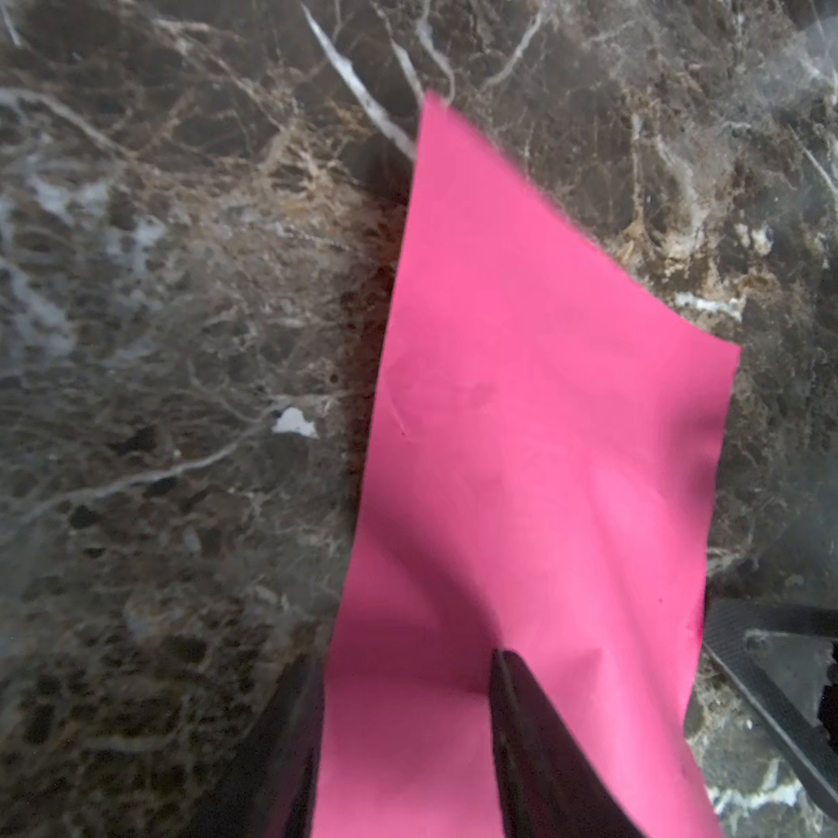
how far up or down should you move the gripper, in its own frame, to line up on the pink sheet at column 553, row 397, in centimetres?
Up: 3.2 centimetres

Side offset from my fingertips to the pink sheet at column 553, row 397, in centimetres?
Right: 4.3 centimetres

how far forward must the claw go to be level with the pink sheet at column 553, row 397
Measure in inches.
Roughly 2.2 inches

